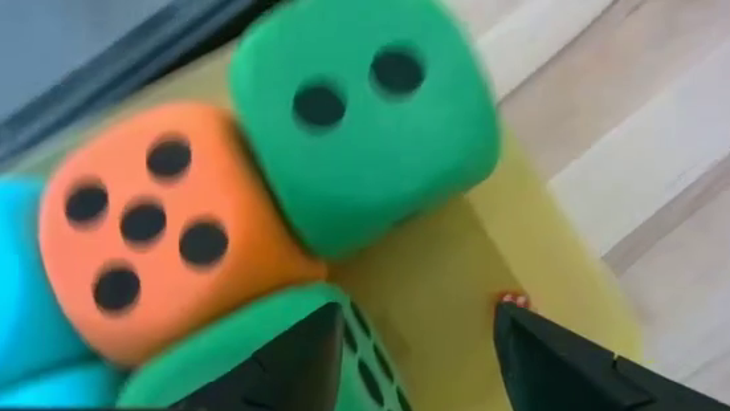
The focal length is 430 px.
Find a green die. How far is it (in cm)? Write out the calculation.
Location: (362, 98)
Opposite edges: (257, 161), (470, 47)
Size in pixels = √((470 - 257)² + (161 - 47)²) = 242 px
True size ≈ 7.6 cm
Distance = focal length · true size / size in pixels = 430 · 7.6 / 242 = 13.5 cm
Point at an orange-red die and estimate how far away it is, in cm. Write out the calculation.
Location: (168, 245)
Opposite edges: (50, 280), (261, 181)
Size in pixels = √((261 - 50)² + (280 - 181)²) = 233 px
True size ≈ 7.7 cm
Distance = focal length · true size / size in pixels = 430 · 7.7 / 233 = 14.2 cm
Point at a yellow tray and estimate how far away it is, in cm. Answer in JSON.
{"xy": [492, 244], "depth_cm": 21.0}
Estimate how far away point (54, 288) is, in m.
0.139
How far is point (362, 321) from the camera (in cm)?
17.1
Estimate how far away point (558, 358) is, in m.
0.075
